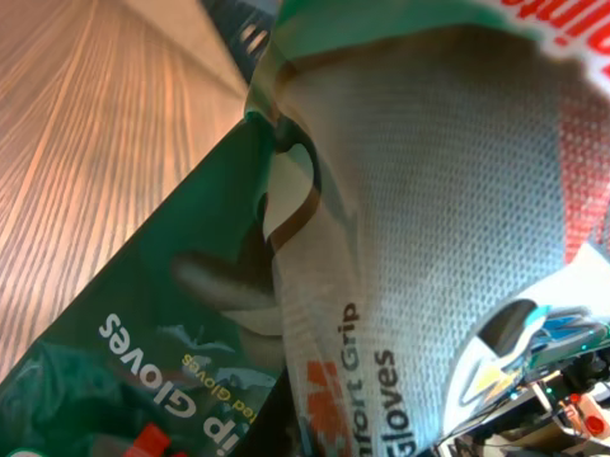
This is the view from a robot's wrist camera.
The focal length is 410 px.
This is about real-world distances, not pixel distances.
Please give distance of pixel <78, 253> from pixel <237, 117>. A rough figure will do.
My estimate is 47cm.
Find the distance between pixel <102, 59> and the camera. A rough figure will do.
Somewhere near 49cm.
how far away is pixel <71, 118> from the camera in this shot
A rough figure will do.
Its depth is about 38cm.
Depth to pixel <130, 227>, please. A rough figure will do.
34cm, roughly.
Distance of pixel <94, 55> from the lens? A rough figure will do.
Pixel <94, 55> sits about 48cm away.
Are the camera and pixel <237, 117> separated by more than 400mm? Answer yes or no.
yes
